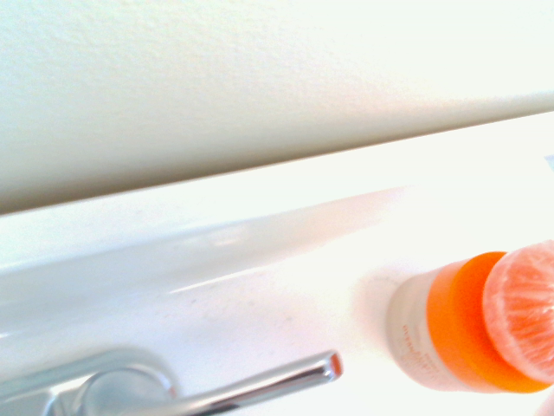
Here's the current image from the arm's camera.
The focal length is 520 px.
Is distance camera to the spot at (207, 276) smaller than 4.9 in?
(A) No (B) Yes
A
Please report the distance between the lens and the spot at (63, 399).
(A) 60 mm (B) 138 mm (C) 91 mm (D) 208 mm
D
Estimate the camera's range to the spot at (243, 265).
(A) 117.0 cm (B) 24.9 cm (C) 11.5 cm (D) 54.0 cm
B
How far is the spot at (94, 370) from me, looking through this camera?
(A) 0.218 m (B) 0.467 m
A
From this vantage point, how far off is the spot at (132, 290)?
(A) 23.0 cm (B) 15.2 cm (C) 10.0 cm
A
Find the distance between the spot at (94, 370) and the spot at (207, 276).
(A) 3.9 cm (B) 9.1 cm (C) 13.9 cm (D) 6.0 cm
D
